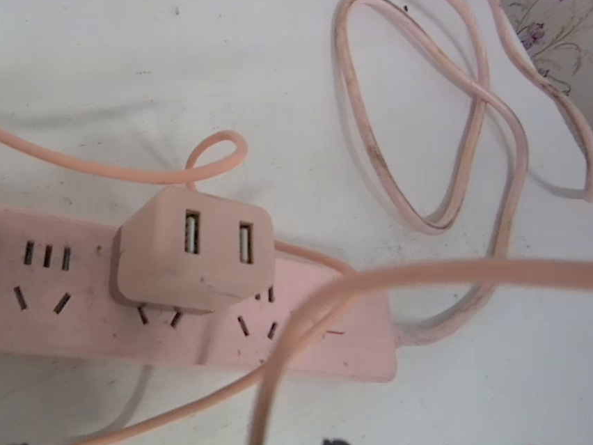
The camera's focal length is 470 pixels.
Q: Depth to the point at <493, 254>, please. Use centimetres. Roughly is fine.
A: 35 cm
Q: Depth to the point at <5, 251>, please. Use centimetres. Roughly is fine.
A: 14 cm
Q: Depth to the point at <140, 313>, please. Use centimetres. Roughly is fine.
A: 16 cm
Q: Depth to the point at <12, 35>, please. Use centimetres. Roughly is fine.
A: 19 cm
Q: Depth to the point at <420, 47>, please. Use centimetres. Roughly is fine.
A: 39 cm
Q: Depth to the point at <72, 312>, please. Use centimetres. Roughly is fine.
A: 14 cm
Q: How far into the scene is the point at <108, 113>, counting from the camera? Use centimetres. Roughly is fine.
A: 20 cm
